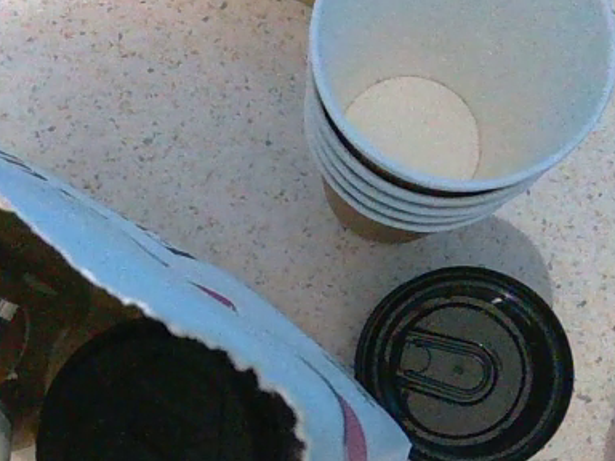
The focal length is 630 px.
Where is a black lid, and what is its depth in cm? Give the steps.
Position in the image: (465, 357)
Opposite edges: (412, 280), (529, 456)
Span in the image = √((529 - 412)² + (456 - 280)²) = 211 px
Physical span ≈ 8.9 cm
Depth = focal length × physical span / span in the image = 630 × 8.9 / 211 = 26.6 cm
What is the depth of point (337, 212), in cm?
30.5
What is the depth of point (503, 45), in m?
0.220
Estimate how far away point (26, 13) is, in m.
0.335
